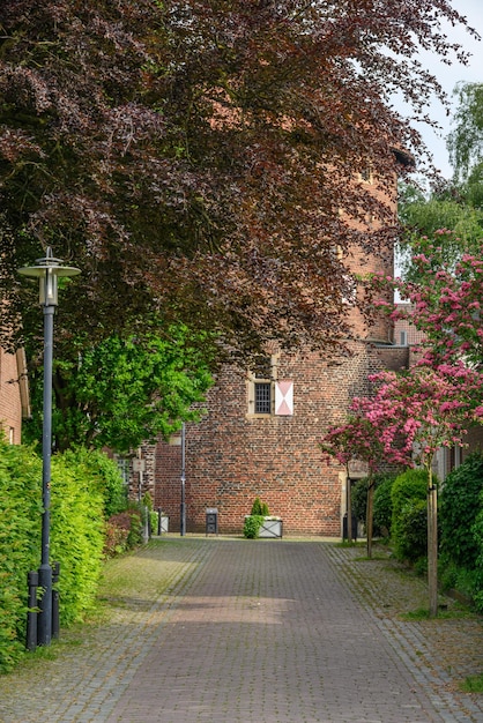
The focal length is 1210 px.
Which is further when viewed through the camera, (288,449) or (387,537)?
(288,449)

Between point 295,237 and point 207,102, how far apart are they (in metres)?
1.85

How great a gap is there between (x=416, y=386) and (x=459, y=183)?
78.6ft

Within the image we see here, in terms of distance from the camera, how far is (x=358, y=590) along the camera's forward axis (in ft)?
67.7

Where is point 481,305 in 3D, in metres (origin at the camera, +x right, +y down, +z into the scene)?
(3.23, -0.76, 16.38)

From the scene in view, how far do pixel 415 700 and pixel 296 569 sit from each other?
16.0 m

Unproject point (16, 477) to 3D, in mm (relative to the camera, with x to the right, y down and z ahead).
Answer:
(-2393, 1237, 12938)

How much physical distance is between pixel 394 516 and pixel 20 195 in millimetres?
13545

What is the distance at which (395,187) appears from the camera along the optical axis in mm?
15141

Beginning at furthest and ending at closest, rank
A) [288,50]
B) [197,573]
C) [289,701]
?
[197,573]
[288,50]
[289,701]

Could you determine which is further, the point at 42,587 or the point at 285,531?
the point at 285,531

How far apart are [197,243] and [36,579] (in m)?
4.19

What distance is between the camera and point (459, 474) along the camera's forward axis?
18797mm

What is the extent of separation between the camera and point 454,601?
1830cm

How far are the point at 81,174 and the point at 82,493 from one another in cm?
543

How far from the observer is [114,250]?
13695 millimetres

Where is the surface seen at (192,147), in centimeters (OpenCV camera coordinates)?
(-56, -242, 1374)

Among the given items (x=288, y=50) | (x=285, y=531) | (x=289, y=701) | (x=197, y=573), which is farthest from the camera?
(x=285, y=531)

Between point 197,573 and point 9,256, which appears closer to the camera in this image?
point 9,256

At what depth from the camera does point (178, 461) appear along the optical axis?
47.2 m

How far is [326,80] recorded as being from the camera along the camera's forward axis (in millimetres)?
13305

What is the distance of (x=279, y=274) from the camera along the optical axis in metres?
13.2

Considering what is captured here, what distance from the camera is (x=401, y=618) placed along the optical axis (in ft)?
53.2
